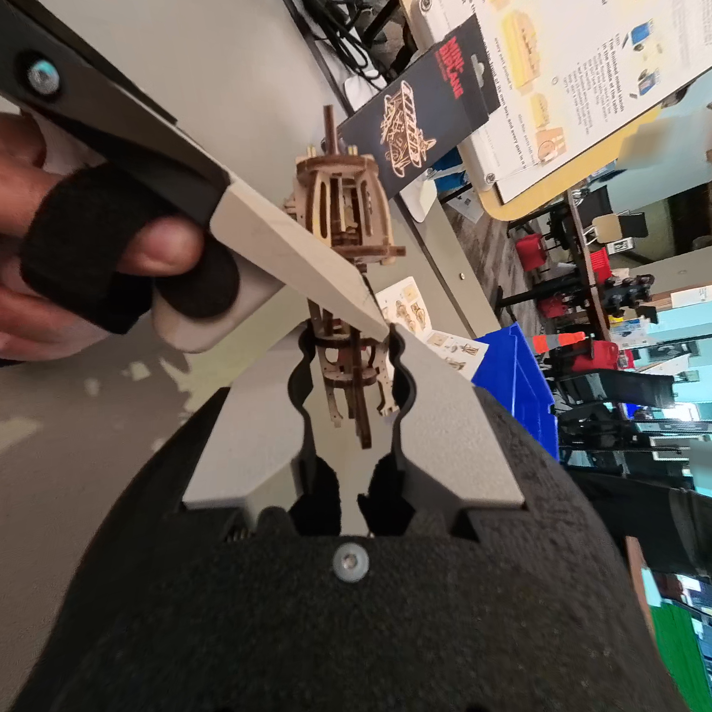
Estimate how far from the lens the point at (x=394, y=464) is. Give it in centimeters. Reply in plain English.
The point at (x=394, y=464) has a depth from the camera of 32.0 cm.

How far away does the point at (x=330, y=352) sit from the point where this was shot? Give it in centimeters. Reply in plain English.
The point at (x=330, y=352) has a depth from the camera of 29.6 cm.

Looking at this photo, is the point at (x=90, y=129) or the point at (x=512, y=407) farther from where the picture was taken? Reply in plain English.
Between the point at (x=90, y=129) and the point at (x=512, y=407), the one lying at greater depth is the point at (x=512, y=407).

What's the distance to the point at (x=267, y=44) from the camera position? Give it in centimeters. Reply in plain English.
The point at (x=267, y=44) sits 32.1 cm from the camera.

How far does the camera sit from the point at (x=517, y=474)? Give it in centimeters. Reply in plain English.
The z-distance from the camera to the point at (x=517, y=474) is 6.8 cm.

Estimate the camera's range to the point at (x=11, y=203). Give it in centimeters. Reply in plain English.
Measured from the camera, the point at (x=11, y=203) is 7.4 cm away.

